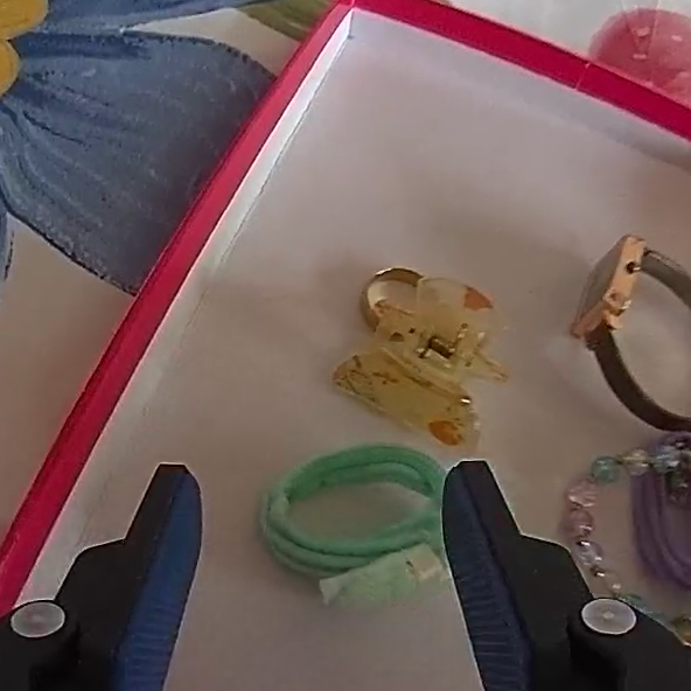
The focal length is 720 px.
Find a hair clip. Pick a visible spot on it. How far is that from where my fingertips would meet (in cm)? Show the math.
Where the fingertips would meet: pixel (318, 487), depth ≈ 13.1 cm
Hair clip: pixel (435, 329), depth ≈ 17.7 cm
Forward = object depth - fingertip depth = 17.7 - 13.1 = 4.6 cm
Right of the fingertips ≈ 2.9 cm
Down from the fingertips ≈ -2.7 cm
Total distance = √(forward² + right² + down²) = √(4.6² + 2.9² + (-2.7)²) = 6.1 cm
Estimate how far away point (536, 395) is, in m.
0.200
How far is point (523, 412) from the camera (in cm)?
19.6
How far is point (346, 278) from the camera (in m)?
0.211
